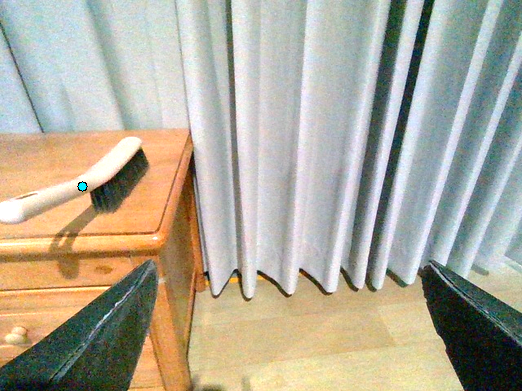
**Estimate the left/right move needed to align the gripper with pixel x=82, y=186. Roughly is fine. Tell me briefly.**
Looks like 9 inches left.

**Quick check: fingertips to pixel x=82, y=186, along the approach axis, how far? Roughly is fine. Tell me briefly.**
10 inches along the approach axis.

